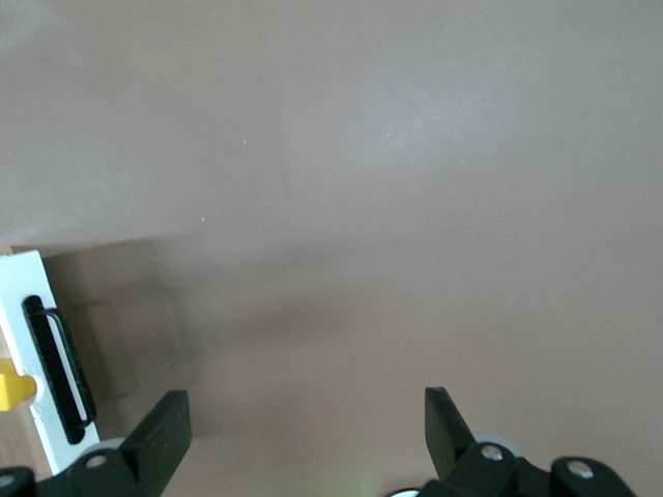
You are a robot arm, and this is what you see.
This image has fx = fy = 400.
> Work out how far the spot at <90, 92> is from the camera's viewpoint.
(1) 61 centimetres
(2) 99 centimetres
1
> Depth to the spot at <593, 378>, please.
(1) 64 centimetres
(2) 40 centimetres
1
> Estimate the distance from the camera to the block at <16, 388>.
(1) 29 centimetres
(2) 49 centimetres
2
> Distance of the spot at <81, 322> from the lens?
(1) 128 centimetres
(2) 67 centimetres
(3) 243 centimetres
2
